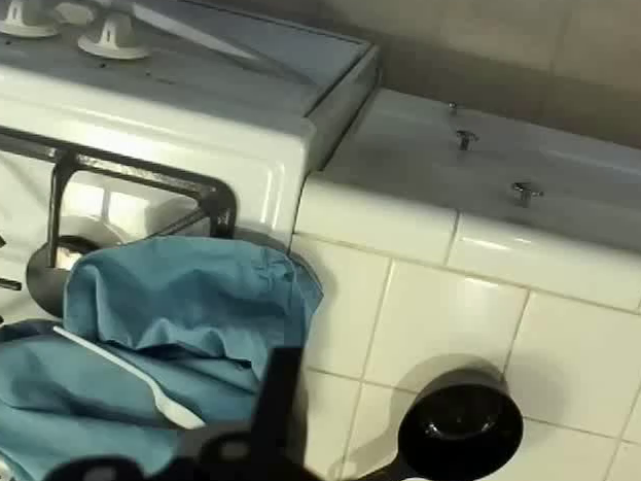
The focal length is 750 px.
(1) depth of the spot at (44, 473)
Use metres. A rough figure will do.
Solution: 0.56 m
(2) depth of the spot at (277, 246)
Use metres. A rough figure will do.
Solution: 0.59 m
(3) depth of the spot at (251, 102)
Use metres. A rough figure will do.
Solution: 0.59 m
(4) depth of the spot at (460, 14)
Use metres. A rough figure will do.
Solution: 1.16 m
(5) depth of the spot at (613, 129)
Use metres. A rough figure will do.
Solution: 1.19 m
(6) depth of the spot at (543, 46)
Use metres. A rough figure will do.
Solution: 1.16 m
